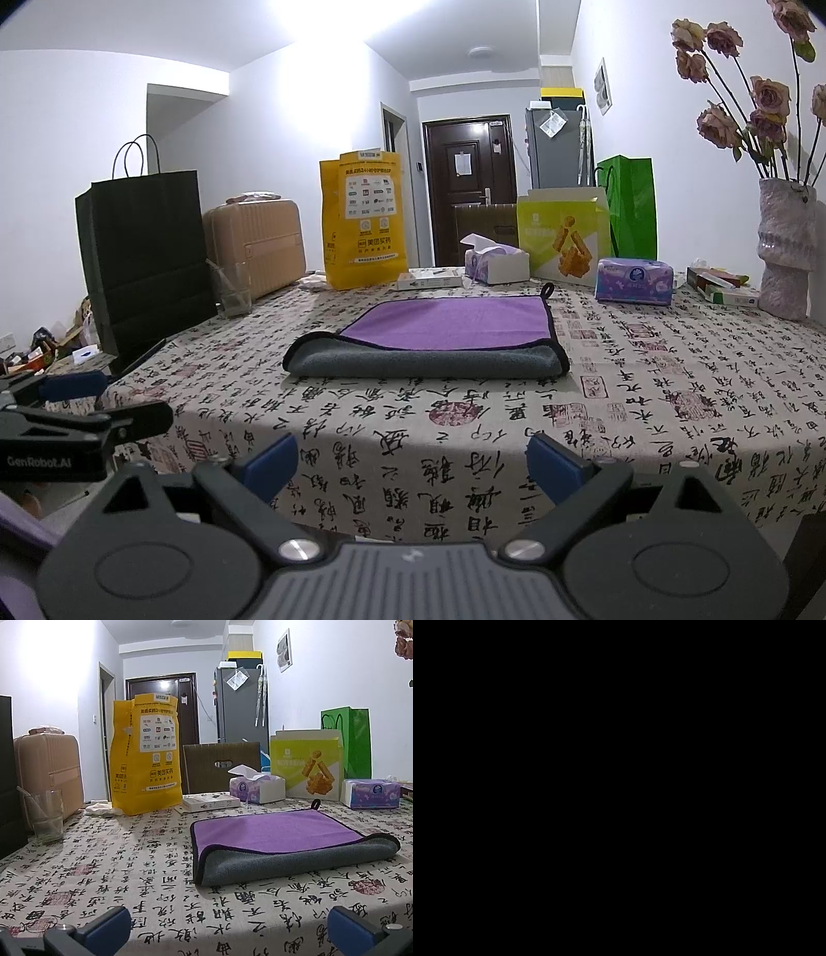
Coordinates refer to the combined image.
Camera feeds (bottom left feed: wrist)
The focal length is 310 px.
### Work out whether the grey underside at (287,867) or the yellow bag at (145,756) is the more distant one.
The more distant is the yellow bag.

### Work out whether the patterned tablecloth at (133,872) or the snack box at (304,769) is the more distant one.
The more distant is the snack box.

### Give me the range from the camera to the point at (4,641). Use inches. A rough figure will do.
Around 106 in.

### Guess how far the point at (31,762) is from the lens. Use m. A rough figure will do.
Roughly 0.62 m from the viewpoint.

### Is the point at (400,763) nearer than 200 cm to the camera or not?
yes

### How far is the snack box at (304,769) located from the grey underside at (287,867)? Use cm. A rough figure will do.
Straight line: 53 cm.

